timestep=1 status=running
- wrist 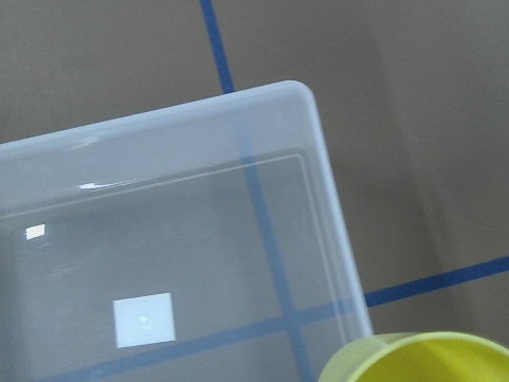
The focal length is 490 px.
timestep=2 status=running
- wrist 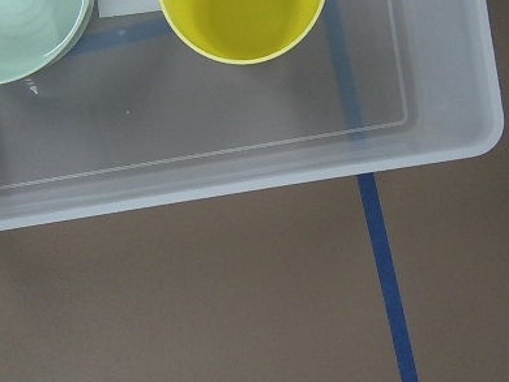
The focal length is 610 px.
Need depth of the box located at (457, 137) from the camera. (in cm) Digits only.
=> 28.2
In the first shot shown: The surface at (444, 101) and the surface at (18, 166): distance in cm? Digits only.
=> 31.6
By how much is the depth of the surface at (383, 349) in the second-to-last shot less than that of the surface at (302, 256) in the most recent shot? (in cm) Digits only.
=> 17.9
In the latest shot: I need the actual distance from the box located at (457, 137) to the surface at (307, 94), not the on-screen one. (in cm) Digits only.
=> 9.9
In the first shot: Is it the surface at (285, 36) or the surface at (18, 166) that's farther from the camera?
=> surface at (285, 36)
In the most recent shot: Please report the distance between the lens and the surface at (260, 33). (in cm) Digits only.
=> 34.5
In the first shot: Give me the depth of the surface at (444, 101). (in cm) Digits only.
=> 37.9
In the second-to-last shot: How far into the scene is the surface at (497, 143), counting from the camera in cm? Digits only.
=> 36.6
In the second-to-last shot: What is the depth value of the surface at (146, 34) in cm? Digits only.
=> 43.5
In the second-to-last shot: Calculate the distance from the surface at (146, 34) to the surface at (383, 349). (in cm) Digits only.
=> 35.1
